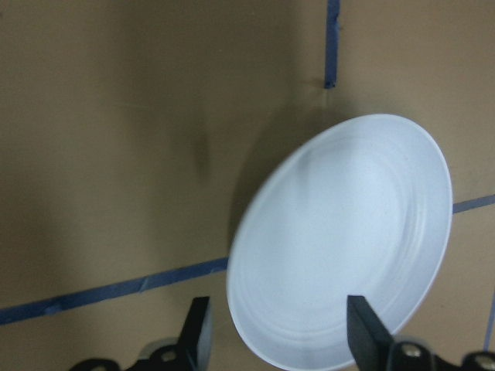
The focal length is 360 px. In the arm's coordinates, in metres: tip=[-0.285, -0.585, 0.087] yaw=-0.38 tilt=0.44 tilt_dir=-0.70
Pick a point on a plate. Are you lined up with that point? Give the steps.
Plate: pixel (340, 239)
Going straight down, the gripper lands at: (215, 244)
Gap right in the picture ≈ 0.102 m
Gap up in the picture ≈ -0.015 m
Picture right, in the arm's axes = (cos(yaw), sin(yaw)) = (cos(-0.38), sin(-0.38)) = (0.929, -0.371)
Picture up, in the arm's axes = (-sin(yaw), cos(yaw)) = (0.371, 0.929)
Move = gap right × picture right + gap up × picture up = 0.102 × (0.929, -0.371) + (-0.015) × (0.371, 0.929) = (0.089, -0.052) m
Goal = tip + move = (-0.285, -0.585) + (0.089, -0.052) = (-0.196, -0.637) m
Distance to move = √(0.089² + (-0.052)²) = 0.103 m
Lined up (within 0.02 m)? 0.103 ≥ 0.02, so no
